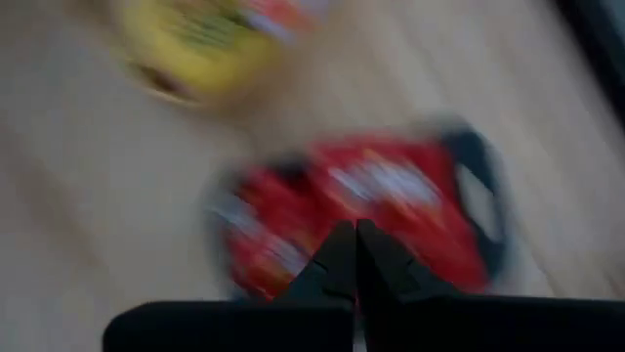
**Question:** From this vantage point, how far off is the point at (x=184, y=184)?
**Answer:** 20.1 cm.

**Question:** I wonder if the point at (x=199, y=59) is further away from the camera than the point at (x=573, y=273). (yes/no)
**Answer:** No.

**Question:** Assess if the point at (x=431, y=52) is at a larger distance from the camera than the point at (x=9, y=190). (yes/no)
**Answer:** Yes.

